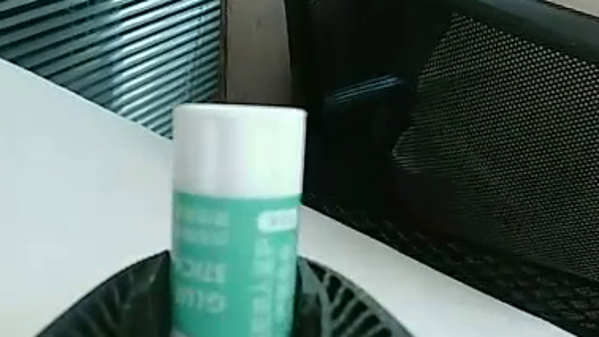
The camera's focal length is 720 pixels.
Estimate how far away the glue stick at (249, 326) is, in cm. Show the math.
Actual size ≈ 2.1 cm
Edge pixels: (172, 324), (292, 328)
Apparent size = √((292 - 172)² + (328 - 324)²) = 120 px
Distance from the camera = focal length · actual size / apparent size = 720 · 2.1 / 120 = 12.6 cm
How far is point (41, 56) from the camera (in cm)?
91.5
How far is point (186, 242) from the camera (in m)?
0.123
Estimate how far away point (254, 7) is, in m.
1.030
